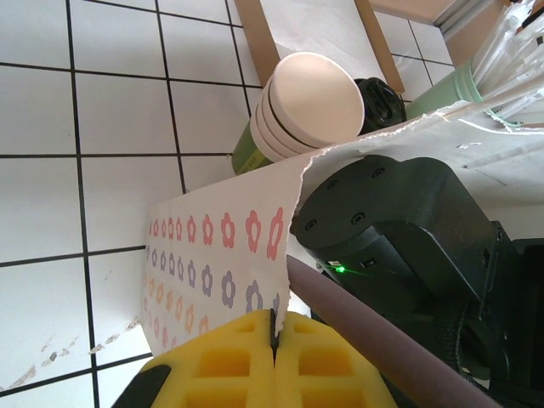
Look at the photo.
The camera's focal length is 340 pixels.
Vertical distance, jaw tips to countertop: 260 millimeters
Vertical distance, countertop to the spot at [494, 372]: 248 millimeters
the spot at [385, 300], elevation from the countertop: 228 millimeters
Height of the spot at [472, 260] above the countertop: 263 millimeters
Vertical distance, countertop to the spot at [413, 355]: 304 millimeters
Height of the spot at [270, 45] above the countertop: 49 millimeters
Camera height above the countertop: 350 millimeters
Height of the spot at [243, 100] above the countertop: 0 millimeters
